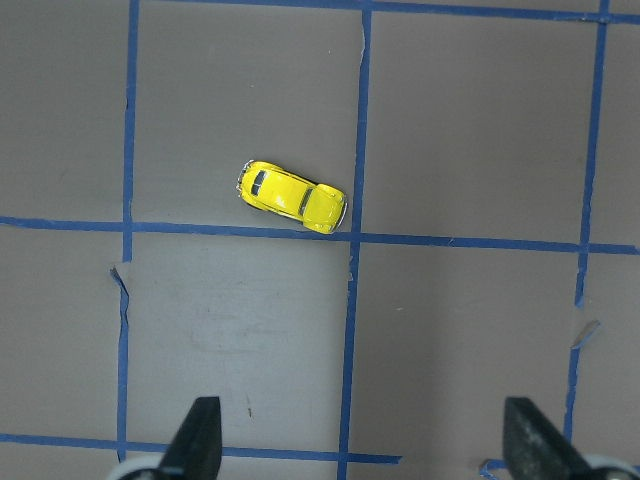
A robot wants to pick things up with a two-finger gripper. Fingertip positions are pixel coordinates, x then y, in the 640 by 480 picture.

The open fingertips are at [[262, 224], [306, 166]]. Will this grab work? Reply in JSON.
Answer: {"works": true}

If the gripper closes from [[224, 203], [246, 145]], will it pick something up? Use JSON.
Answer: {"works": false, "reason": "slips"}

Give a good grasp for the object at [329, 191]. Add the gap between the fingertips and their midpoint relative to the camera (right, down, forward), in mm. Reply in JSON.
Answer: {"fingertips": [[280, 225], [302, 167]], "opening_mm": 64, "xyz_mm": [-34, -44, 477]}

